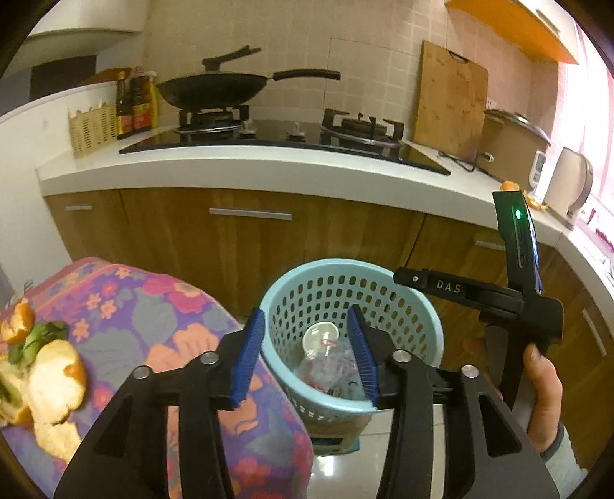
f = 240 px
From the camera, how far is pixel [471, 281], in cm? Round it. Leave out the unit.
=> 14
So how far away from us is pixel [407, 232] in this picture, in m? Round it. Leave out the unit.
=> 0.40
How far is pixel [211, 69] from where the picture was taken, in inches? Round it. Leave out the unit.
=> 18
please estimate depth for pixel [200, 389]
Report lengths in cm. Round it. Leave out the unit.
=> 6
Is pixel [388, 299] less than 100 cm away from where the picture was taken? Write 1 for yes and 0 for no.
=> 1
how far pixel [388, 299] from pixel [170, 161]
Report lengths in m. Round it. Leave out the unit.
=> 0.45
